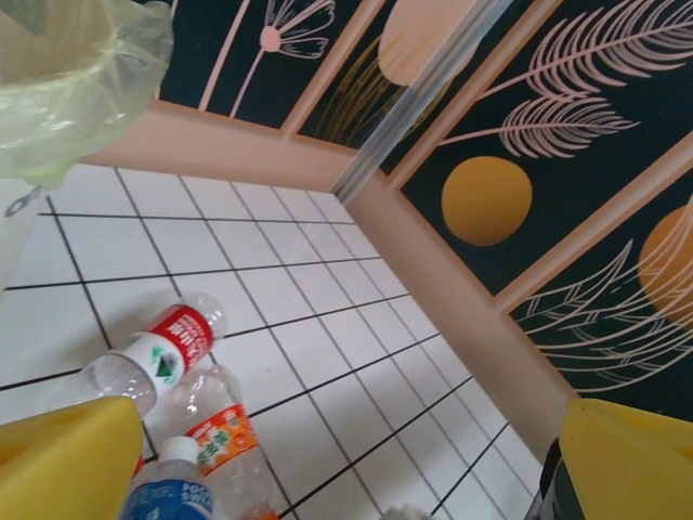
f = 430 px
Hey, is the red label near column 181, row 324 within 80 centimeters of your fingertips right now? Yes
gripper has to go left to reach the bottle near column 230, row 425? Yes
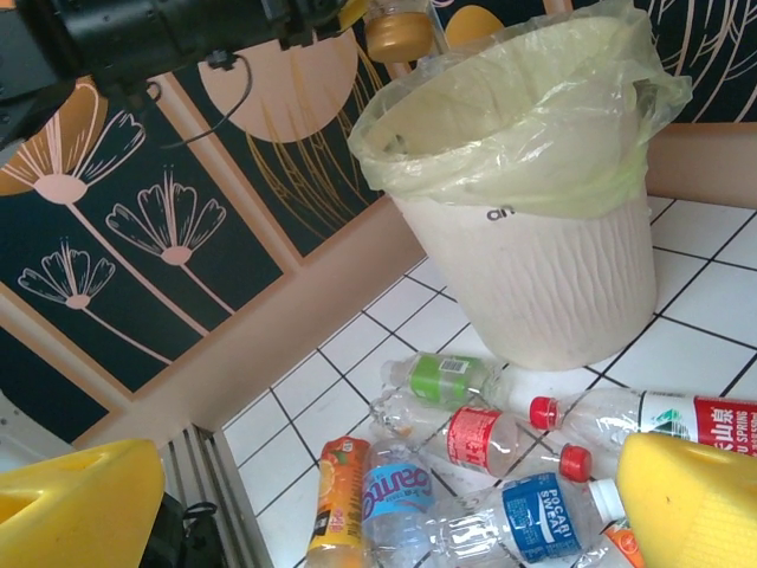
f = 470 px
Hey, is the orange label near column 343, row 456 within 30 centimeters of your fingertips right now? No
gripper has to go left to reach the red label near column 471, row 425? No
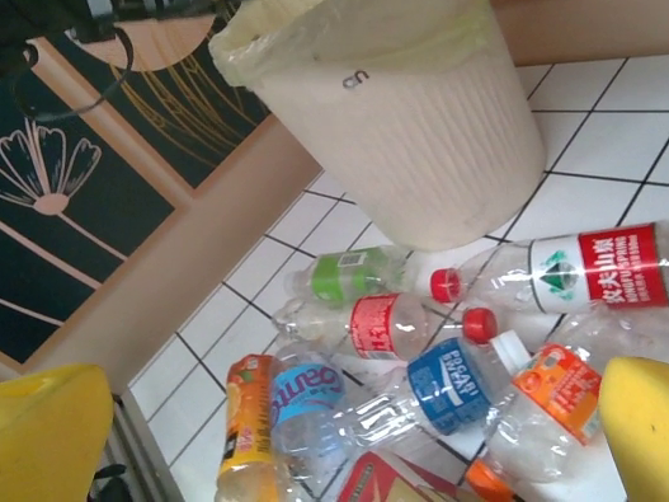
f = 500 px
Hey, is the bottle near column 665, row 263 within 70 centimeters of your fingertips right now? Yes
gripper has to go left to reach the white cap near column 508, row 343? No
